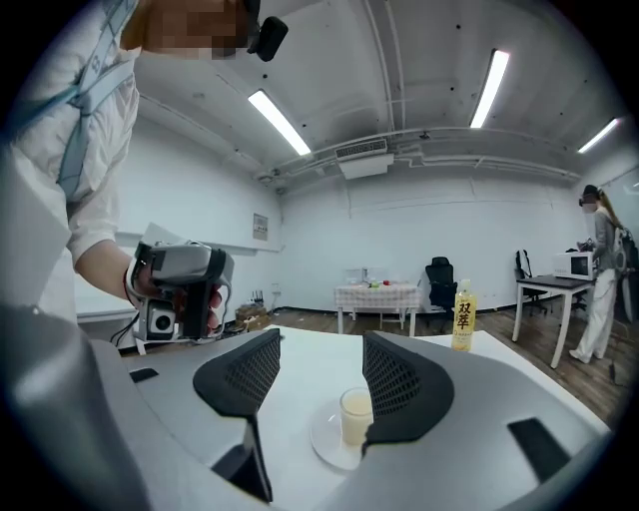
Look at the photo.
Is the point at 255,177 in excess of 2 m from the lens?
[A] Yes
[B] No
A
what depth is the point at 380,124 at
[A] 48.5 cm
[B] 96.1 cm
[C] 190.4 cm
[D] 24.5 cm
C
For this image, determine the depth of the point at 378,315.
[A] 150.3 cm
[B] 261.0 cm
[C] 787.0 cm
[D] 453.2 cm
B
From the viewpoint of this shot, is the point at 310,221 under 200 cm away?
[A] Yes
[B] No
B
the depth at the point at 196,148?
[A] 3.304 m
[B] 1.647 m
B
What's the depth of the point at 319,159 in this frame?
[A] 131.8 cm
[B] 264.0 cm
B
